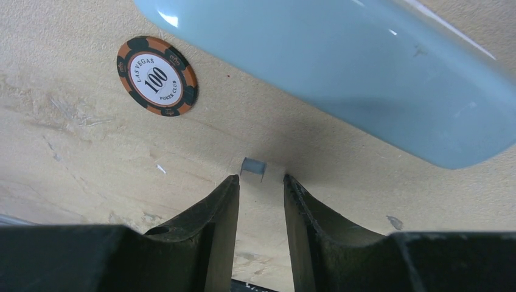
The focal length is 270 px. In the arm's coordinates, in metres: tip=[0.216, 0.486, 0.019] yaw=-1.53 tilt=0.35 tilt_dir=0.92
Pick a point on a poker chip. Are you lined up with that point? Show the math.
Poker chip: at (156, 74)
Going straight down, the gripper lands at: (264, 184)
Gap right in the picture ≈ -0.049 m
Gap up in the picture ≈ 0.065 m
Picture right, in the arm's axes = (cos(yaw), sin(yaw)) = (cos(-1.53), sin(-1.53)) = (0.041, -0.999)
Picture up, in the arm's axes = (-sin(yaw), cos(yaw)) = (0.999, 0.041)
Move = gap right × picture right + gap up × picture up = -0.049 × (0.041, -0.999) + 0.065 × (0.999, 0.041) = (0.063, 0.052) m
New position = tip + move = (0.216, 0.486) + (0.063, 0.052) = (0.279, 0.538) m
Length of the move = √(0.063² + 0.052²) = 0.082 m
Lined up (within 0.02 m)? 0.082 ≥ 0.02, so no
